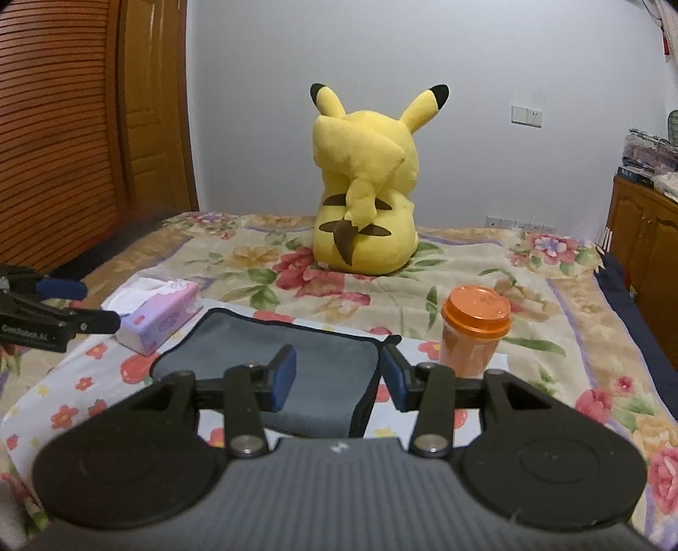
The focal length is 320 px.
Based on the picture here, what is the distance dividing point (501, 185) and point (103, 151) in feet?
5.669

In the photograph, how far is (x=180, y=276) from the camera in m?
0.689

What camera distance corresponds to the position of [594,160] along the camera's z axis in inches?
45.76

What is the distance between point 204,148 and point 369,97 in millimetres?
1081

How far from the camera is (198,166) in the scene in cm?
181.9

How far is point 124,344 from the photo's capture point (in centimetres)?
42.4

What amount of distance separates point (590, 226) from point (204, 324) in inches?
73.34

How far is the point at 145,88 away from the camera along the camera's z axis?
124.9cm

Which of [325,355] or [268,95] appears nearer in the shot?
[325,355]

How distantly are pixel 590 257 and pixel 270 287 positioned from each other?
2.814 ft

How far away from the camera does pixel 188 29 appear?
4.459ft

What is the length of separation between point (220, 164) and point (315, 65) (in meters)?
0.847

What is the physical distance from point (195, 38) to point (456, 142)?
67.72 inches

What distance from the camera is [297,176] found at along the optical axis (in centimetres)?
169.6

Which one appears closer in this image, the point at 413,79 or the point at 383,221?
the point at 383,221

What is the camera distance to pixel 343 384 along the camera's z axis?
37.2 cm

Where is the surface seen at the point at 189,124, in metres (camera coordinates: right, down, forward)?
(-0.992, -1.000, 1.690)

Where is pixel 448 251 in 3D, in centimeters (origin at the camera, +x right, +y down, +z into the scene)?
(27.6, -7.2, 78.1)

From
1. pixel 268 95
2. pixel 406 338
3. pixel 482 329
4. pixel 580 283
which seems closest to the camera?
pixel 482 329

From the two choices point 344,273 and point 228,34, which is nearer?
point 344,273

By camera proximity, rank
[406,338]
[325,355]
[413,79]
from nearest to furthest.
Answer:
[325,355] → [406,338] → [413,79]

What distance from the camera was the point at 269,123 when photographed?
1.581 metres

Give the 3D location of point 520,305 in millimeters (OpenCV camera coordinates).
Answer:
(363, 55, 566)
